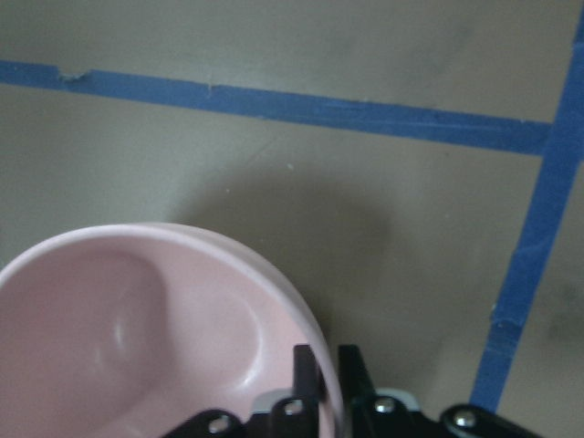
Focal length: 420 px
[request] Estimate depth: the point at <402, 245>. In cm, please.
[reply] It's roughly 14.9 cm from the lens.
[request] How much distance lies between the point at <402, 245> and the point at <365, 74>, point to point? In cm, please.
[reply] 5.9 cm
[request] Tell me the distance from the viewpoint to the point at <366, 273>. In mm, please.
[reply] Its depth is about 156 mm.
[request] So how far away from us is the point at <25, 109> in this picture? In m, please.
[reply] Roughly 0.187 m.
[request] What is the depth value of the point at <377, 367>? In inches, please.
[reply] The camera is 6.5 in from the point at <377, 367>.
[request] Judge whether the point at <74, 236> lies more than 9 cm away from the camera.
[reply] yes
